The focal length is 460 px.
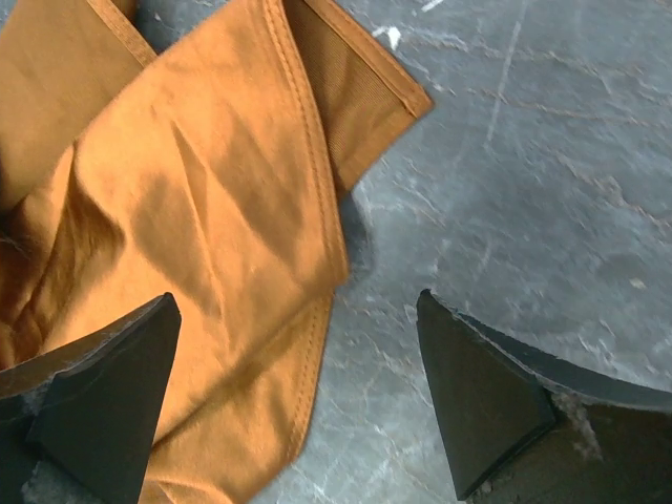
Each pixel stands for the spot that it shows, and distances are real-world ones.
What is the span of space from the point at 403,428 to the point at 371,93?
13.2 centimetres

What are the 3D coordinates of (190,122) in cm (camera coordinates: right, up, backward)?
(-6.1, 5.4, -18.6)

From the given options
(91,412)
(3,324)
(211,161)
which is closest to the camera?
(91,412)

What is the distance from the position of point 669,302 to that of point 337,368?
118mm

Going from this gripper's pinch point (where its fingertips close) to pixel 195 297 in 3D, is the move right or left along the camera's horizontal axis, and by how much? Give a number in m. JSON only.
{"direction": "left", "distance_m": 0.042}

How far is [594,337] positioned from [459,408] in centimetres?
7.7

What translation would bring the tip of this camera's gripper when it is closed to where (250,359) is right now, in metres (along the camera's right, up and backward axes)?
(-0.020, -0.025, -0.027)

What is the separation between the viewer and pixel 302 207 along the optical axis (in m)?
0.172

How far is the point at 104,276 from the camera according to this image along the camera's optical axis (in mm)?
186

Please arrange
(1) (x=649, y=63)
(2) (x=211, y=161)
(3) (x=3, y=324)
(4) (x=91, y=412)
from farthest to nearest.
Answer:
(3) (x=3, y=324) → (2) (x=211, y=161) → (1) (x=649, y=63) → (4) (x=91, y=412)

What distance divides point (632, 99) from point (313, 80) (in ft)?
0.363

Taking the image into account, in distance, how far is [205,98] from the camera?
18.4 cm

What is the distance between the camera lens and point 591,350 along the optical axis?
0.163 m

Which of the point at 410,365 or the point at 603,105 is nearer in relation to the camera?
the point at 603,105

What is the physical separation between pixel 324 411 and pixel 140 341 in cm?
10.4

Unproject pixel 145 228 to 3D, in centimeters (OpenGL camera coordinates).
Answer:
(-8.0, 1.0, -18.4)

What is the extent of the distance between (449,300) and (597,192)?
6.1 centimetres

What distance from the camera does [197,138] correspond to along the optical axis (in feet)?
0.607

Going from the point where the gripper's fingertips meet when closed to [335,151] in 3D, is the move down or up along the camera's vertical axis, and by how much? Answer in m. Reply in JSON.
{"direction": "up", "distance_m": 0.057}

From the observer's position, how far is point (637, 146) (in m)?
0.155

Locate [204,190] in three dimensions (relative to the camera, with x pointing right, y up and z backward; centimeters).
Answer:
(-5.4, 2.5, -18.3)

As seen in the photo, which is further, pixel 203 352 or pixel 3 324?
pixel 3 324

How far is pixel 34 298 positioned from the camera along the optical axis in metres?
0.225

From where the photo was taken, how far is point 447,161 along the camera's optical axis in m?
0.172

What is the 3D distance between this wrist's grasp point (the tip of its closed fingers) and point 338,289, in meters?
0.041

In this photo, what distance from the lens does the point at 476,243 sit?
0.171 metres

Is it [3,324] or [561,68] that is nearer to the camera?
[561,68]
